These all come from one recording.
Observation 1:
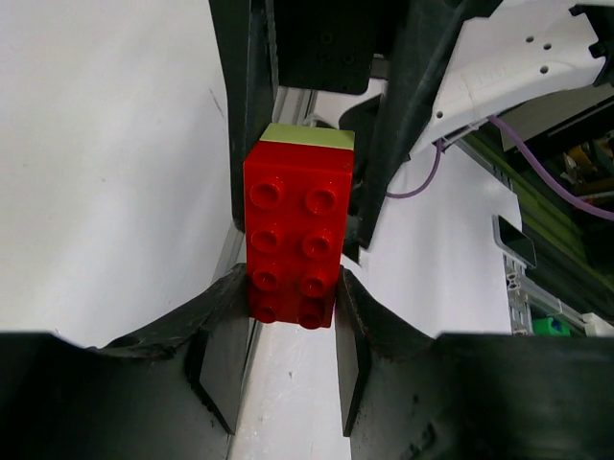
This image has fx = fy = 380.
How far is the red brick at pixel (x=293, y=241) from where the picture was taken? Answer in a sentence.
I'd say 12.2 centimeters.

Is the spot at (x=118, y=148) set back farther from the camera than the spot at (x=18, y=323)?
Yes.

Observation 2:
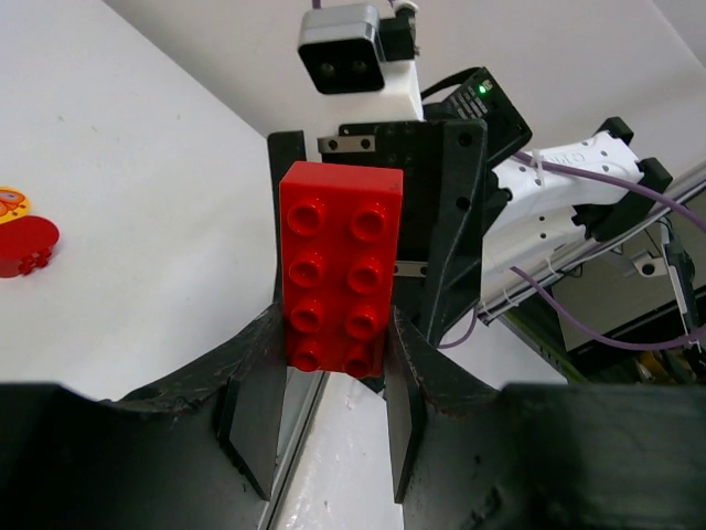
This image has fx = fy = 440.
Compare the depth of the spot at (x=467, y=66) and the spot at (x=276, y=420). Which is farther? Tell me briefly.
the spot at (x=467, y=66)

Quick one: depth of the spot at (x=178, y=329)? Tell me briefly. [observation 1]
Somewhere near 8.4 centimeters.

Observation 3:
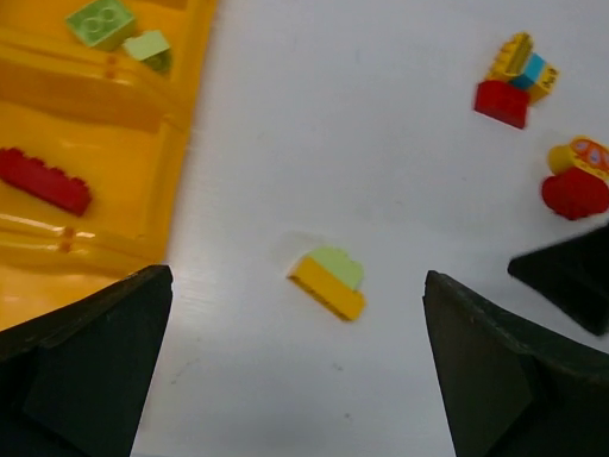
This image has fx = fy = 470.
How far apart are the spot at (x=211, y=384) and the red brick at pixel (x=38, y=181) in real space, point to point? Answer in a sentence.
I get 20.1 centimeters.

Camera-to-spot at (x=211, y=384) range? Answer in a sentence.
It's 37.3 centimeters away.

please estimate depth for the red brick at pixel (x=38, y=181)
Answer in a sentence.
I'd estimate 34.1 centimeters.

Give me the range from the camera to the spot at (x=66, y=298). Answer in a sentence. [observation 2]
I'd estimate 42.1 centimeters.

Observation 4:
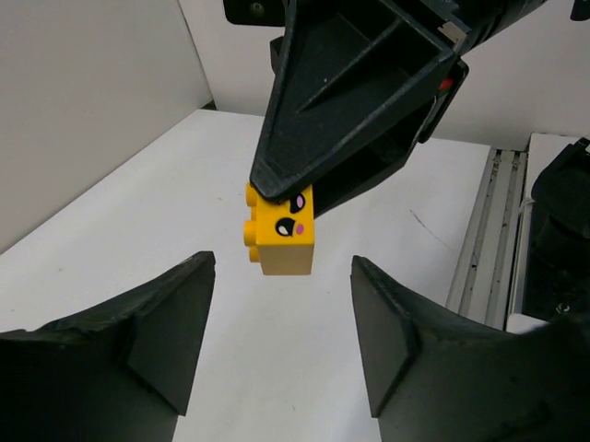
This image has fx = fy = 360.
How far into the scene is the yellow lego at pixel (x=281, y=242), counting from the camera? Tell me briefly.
Maybe 11.8 centimeters.

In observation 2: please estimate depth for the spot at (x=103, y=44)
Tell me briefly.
About 67.2 centimeters.

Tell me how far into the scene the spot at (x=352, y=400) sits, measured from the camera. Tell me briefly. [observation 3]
Estimated at 39.7 centimeters.

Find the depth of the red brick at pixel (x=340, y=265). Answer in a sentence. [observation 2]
That's 11.9 centimeters.

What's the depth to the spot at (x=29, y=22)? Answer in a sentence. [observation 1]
Its depth is about 38.1 centimeters.

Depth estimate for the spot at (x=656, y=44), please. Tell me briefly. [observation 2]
Maybe 61.5 centimeters.

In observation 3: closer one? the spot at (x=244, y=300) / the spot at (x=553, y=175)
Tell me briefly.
The spot at (x=244, y=300), it seems.

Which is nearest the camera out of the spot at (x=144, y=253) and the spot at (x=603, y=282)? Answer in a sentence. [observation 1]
The spot at (x=144, y=253) is in front.

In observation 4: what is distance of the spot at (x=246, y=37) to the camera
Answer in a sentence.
The depth is 79.9 centimeters.

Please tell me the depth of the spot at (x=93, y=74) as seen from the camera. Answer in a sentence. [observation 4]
I'd say 68.8 centimeters.

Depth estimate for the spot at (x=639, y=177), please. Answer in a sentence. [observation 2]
The camera is 43.1 centimeters from the spot at (x=639, y=177).

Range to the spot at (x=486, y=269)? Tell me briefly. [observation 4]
47.3 centimeters or so.

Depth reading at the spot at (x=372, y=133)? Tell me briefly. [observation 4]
Close to 12.9 centimeters.

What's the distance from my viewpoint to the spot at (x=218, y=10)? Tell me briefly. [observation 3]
Close to 43.5 centimeters.

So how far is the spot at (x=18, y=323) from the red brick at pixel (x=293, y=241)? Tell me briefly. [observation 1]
Around 28.7 centimeters, point to point.

